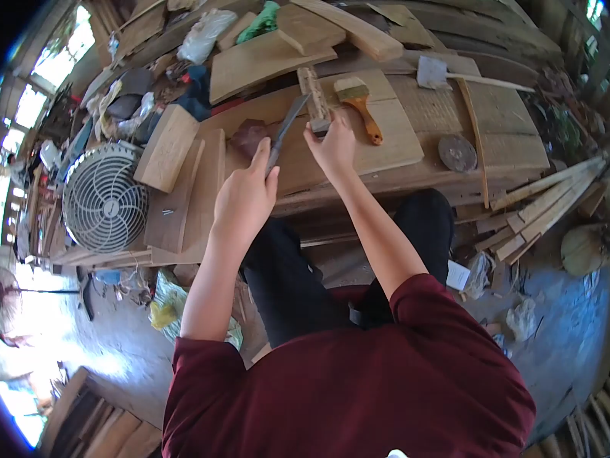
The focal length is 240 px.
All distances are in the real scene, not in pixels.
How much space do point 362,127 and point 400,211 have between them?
0.845ft

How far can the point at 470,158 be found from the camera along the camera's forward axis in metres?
0.41

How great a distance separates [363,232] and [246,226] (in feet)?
0.61

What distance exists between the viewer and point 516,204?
858 mm

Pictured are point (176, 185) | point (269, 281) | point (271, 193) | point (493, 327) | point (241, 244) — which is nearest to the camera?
point (241, 244)

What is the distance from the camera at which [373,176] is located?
46.5cm

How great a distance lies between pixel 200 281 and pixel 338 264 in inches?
32.33

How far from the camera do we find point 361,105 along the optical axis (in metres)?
0.44

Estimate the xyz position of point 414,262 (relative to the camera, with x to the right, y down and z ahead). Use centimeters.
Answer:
(16.8, 5.1, 33.0)

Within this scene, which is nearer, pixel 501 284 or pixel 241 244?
pixel 241 244

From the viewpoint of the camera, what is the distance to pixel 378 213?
1.194ft

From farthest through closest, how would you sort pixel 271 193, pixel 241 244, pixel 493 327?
pixel 493 327 > pixel 271 193 > pixel 241 244

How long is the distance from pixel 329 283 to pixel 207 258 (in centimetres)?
85.8

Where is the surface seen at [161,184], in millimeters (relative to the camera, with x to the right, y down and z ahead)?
(-300, -93, 415)

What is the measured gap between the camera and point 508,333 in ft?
2.58

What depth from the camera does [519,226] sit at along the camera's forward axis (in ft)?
1.87

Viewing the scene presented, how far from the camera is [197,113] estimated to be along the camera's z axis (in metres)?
0.54

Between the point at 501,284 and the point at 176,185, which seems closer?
the point at 176,185

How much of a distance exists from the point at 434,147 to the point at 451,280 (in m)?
0.71

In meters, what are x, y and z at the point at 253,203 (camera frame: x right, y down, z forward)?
(-0.066, -0.033, 0.297)

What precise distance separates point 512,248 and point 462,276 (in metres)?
0.33

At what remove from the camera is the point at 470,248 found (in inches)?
37.03

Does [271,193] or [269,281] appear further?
[269,281]
